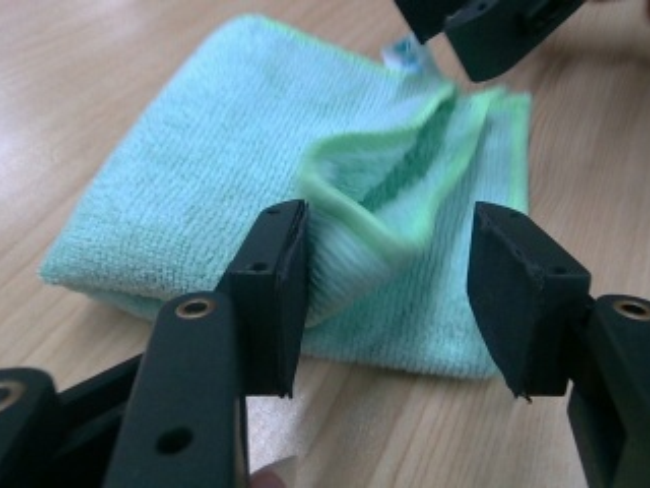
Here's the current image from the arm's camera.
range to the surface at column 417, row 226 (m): 0.109
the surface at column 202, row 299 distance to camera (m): 0.075
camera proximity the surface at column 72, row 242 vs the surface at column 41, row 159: surface at column 72, row 242
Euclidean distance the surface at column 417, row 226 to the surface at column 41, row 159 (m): 0.159
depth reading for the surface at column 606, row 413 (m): 0.061
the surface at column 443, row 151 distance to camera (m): 0.152
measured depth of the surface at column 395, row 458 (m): 0.114
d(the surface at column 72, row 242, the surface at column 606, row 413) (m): 0.131
